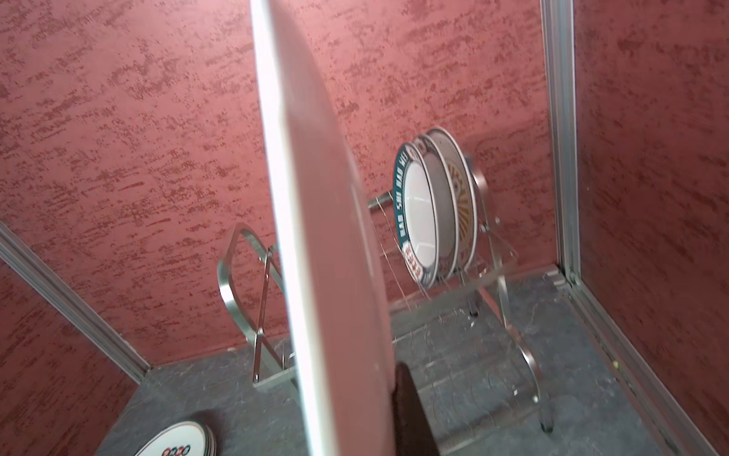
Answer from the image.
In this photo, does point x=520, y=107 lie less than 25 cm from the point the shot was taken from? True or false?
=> False.
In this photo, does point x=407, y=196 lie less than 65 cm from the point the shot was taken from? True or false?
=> True.
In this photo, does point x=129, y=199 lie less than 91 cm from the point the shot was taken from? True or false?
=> True.
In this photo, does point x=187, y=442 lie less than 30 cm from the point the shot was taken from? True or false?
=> False.
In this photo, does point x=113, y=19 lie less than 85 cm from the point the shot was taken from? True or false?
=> True.
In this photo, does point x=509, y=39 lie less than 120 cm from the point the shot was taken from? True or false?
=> True.
